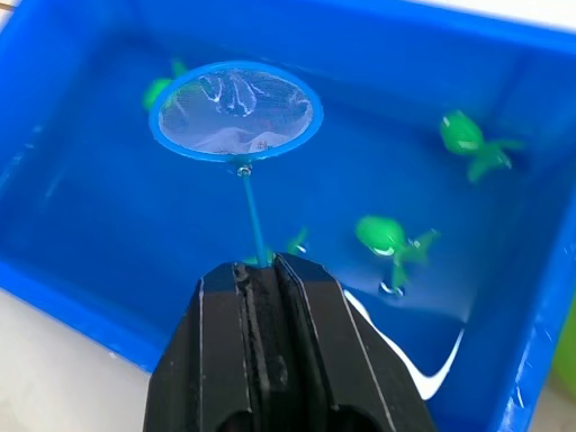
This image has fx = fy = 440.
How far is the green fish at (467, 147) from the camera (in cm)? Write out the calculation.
Real size ≈ 3.4 cm
Edge pixels: (441, 134), (506, 167)
Size in pixels = √((506 − 441)² + (167 − 134)²) = 73 px
Distance from the camera = focal length × real size / size in pixels = 440 × 3.4 / 73 = 20.5 cm
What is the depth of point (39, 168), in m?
0.263
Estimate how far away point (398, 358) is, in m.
0.063
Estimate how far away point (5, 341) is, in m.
0.248
